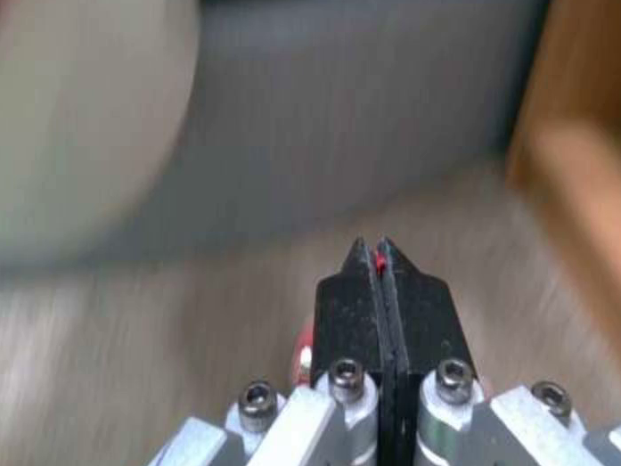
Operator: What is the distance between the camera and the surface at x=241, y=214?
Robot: It's roughly 0.404 meters from the lens.
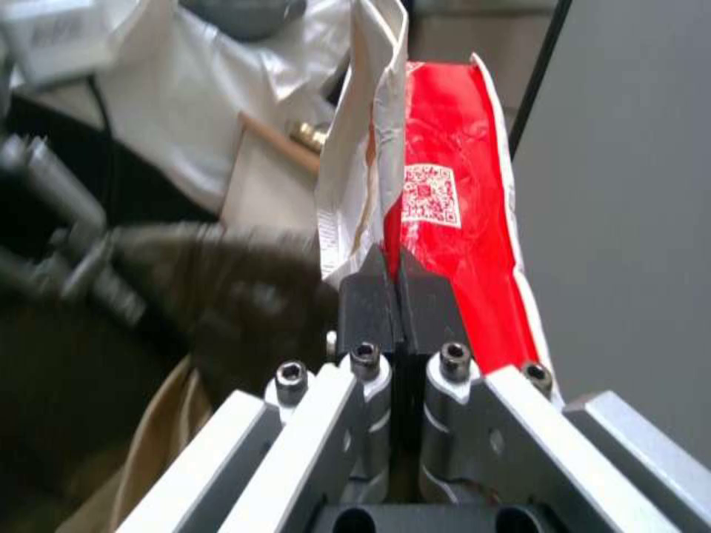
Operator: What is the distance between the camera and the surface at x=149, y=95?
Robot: It's roughly 0.577 meters from the lens.
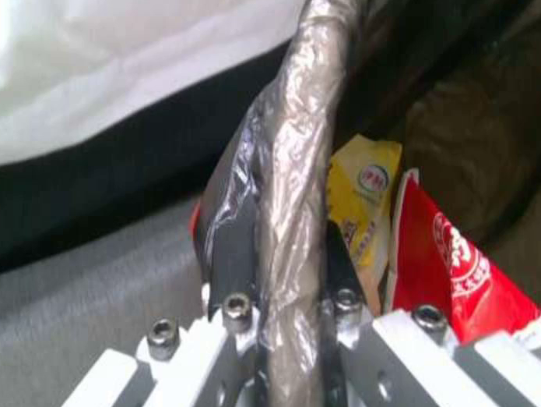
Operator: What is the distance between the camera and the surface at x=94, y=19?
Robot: It's roughly 0.192 meters from the lens.
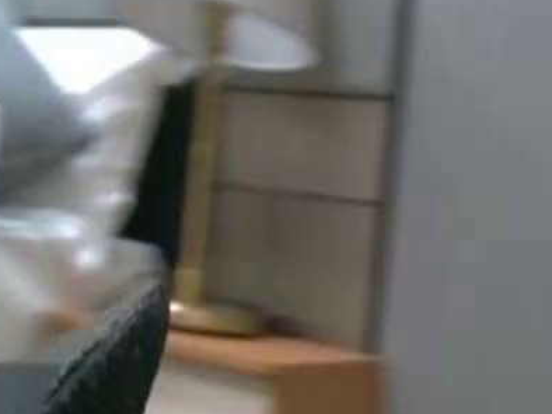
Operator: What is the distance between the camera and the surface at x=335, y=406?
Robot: It's roughly 0.904 meters from the lens.
